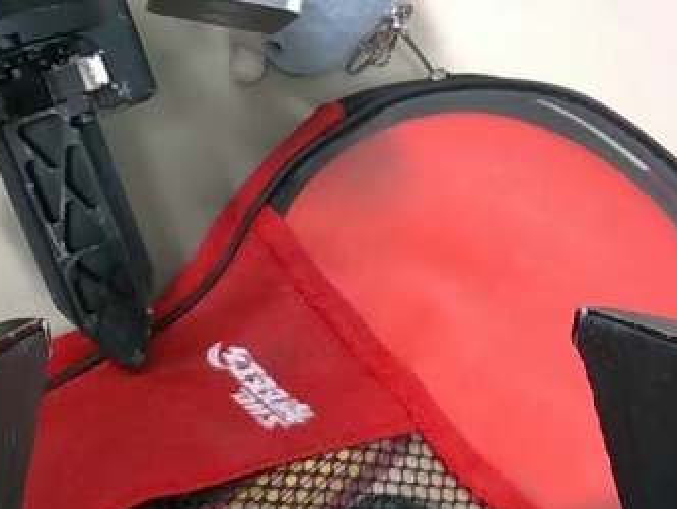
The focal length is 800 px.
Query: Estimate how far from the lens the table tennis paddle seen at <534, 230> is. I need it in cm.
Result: 29.0 cm
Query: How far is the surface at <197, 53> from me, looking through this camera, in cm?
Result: 30.4 cm
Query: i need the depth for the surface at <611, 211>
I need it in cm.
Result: 30.5 cm
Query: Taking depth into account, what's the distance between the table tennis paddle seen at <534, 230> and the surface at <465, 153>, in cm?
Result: 3.7 cm
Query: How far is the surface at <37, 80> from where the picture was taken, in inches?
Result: 7.7 in
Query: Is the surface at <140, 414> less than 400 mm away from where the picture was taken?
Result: yes
